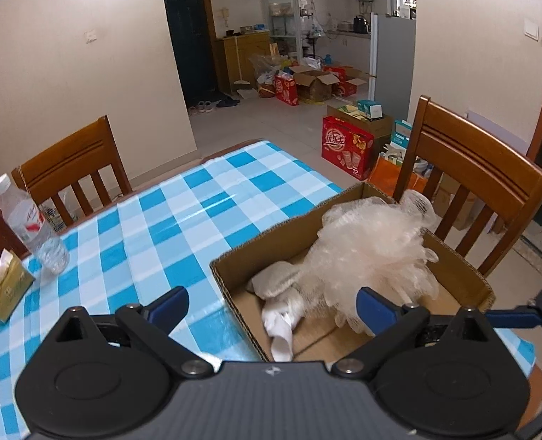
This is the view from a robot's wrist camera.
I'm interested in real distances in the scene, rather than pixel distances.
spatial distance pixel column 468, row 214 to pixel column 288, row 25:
3574 millimetres.
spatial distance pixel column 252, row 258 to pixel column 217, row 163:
346 millimetres.
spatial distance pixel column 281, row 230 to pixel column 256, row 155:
332 millimetres.
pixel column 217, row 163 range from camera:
599 millimetres.
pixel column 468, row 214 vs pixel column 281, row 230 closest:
Pixel column 281, row 230.
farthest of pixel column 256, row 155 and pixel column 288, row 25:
Pixel column 288, row 25.
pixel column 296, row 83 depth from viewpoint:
2806 millimetres.
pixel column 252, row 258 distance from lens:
321 millimetres.
